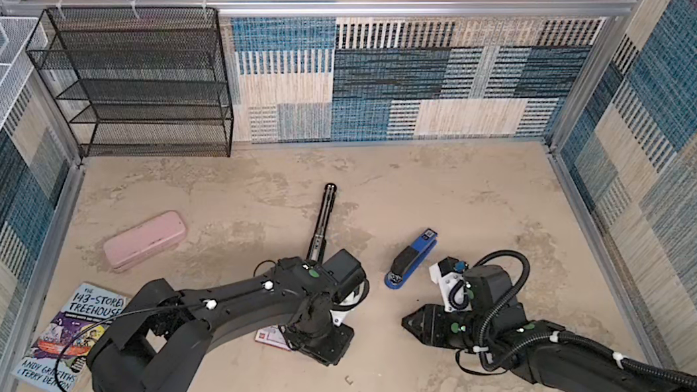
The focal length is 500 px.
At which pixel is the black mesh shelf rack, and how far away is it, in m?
(132, 82), 1.127 m
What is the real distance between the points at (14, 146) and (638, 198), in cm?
125.4
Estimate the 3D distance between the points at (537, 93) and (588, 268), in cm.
42.6
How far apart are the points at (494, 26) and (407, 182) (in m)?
0.380
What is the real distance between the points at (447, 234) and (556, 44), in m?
0.478
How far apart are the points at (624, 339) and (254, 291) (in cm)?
76.5
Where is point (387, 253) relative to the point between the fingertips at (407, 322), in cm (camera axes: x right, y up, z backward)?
-1.1, 10.7, -14.1
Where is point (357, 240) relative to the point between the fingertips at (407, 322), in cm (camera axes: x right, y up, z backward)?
-7.0, 13.4, -16.4
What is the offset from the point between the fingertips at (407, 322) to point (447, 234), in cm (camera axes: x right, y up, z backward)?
12.3, 14.5, -16.8
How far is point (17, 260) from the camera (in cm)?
101.5
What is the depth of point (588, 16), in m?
1.040
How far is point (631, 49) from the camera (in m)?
1.007
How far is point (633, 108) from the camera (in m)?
1.009
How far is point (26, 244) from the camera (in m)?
1.050
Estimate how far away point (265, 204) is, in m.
1.129
